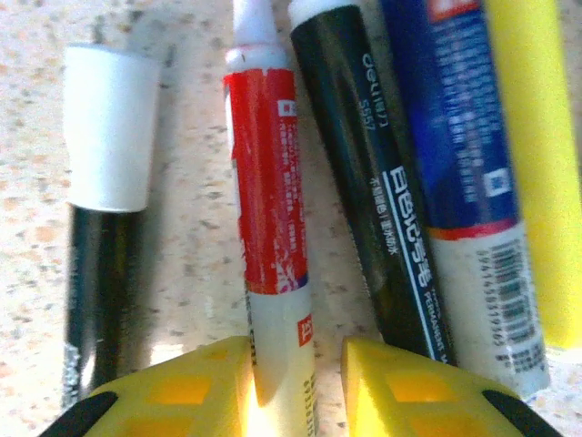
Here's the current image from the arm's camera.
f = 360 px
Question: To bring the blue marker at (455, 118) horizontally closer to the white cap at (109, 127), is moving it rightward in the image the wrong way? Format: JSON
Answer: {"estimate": "yes"}

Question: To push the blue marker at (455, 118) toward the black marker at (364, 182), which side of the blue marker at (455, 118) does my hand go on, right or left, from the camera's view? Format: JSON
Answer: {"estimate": "right"}

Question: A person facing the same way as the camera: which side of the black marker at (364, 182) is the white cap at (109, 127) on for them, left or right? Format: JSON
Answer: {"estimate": "left"}

